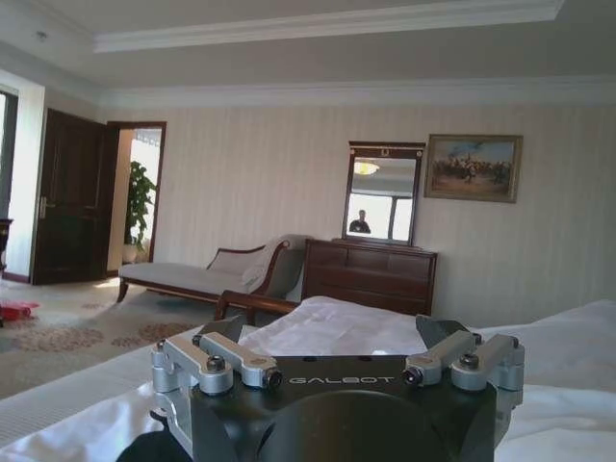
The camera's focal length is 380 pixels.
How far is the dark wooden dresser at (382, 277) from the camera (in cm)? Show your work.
Actual size ≈ 112.5 cm
Edge pixels: (304, 268), (433, 283)
Size in pixels = sqrt((433 - 304)^2 + (283 - 268)^2) = 130 px
Depth = focal length * actual size / size in pixels = 380 * 112.5 / 130 = 328.8 cm
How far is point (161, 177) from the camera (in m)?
4.51
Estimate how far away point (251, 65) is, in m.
3.60
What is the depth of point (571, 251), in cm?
320.0
